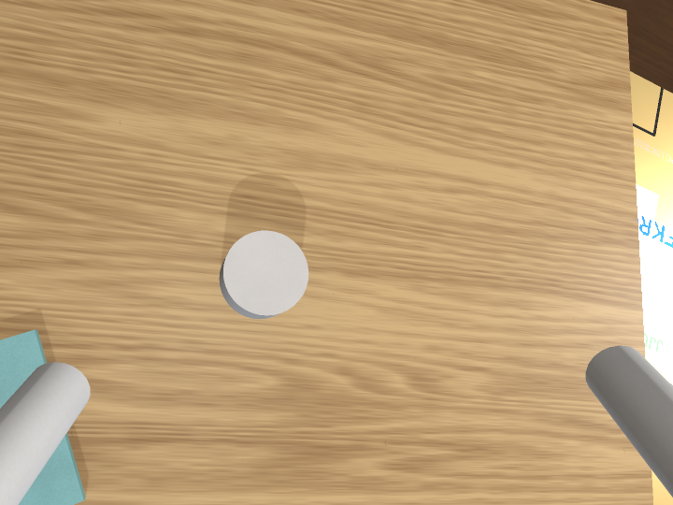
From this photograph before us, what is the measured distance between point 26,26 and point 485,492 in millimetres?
355

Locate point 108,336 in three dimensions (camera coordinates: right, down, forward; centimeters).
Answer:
(-11.3, 4.1, 28.0)

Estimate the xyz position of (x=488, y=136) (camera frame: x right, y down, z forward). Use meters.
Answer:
(0.098, -0.075, 0.366)

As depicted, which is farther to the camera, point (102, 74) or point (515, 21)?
point (515, 21)

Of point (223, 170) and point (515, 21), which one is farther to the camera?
point (515, 21)

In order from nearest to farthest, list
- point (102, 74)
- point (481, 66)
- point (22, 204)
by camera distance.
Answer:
point (22, 204) → point (102, 74) → point (481, 66)

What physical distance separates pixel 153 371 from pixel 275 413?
0.215 feet

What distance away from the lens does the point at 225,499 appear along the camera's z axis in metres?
0.281

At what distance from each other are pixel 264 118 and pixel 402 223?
10.1 centimetres

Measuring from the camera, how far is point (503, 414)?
0.332m

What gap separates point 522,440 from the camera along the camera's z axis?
1.089 ft

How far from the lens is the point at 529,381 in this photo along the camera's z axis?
341 millimetres

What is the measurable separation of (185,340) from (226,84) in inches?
5.73

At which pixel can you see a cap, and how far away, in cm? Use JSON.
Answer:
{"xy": [264, 275], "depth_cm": 28.4}

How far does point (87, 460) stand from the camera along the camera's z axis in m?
0.267

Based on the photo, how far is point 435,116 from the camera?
0.358m

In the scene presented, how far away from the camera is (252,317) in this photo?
296mm

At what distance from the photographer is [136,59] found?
0.310 meters
